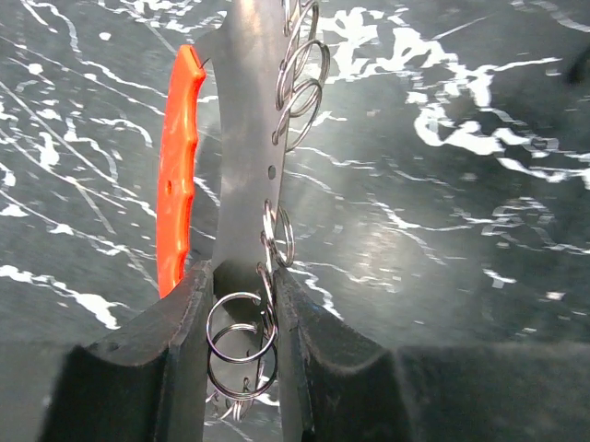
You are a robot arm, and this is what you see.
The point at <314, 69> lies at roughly 10 in from the camera.
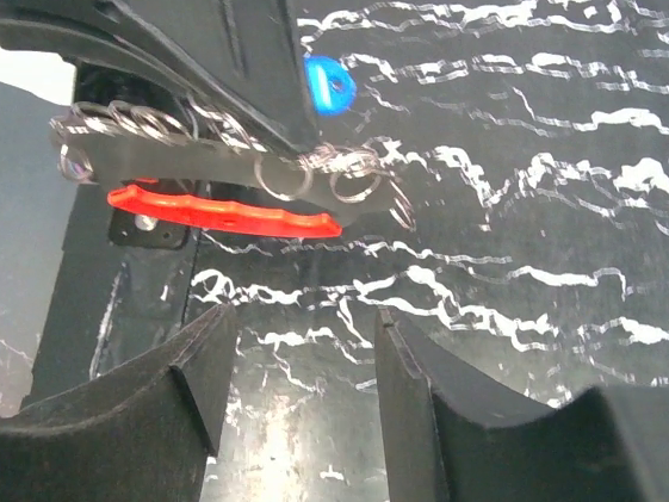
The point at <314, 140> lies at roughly 7 in from the camera.
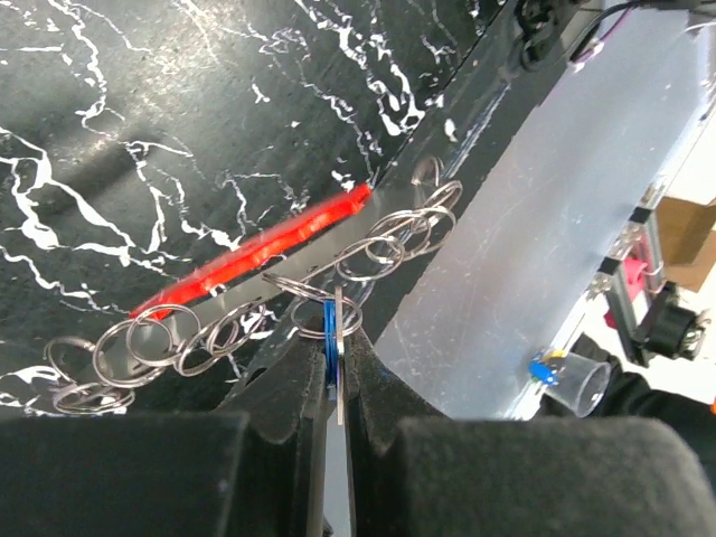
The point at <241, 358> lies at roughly 15 in from the camera.
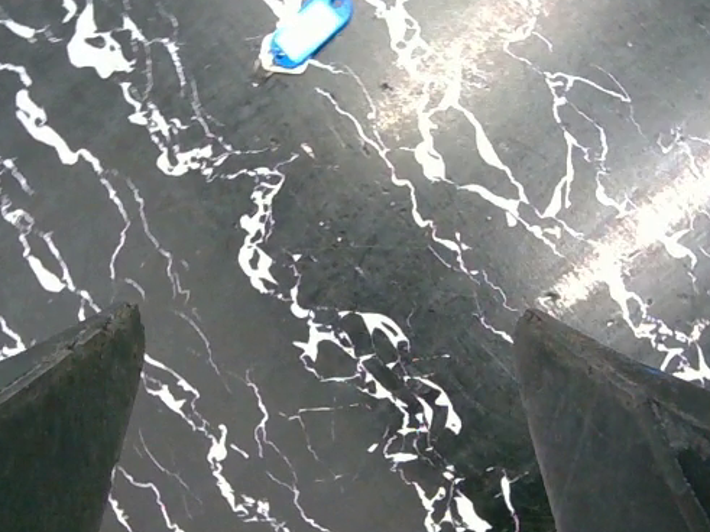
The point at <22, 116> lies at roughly 14 in from the camera.
